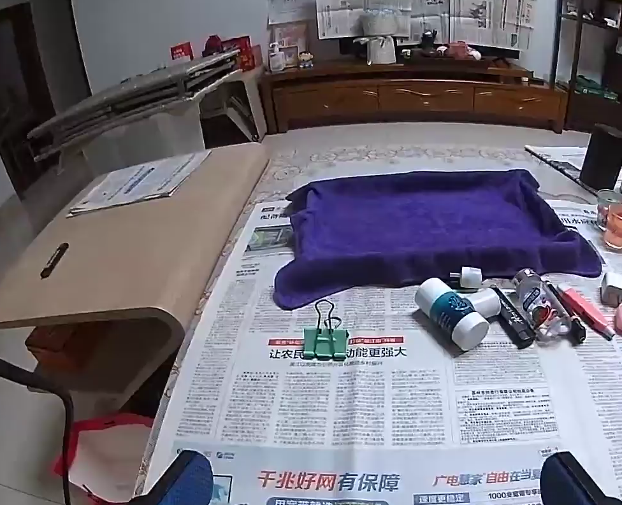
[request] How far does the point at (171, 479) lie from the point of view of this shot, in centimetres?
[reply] 8.4 cm
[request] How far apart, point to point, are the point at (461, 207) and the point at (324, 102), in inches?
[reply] 72.7 in
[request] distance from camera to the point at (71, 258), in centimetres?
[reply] 52.5 cm
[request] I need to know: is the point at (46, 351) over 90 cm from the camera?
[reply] no
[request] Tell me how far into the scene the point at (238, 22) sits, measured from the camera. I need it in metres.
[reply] 2.273 m
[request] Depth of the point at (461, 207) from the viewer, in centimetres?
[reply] 52.8 cm
